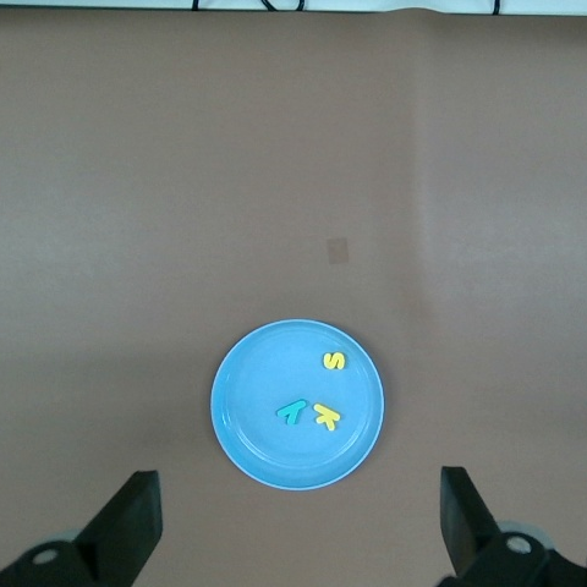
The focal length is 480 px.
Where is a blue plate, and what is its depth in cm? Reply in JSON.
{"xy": [262, 373], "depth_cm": 56.0}
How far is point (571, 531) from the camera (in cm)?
57.3
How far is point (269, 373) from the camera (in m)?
0.561
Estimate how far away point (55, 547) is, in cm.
10.6
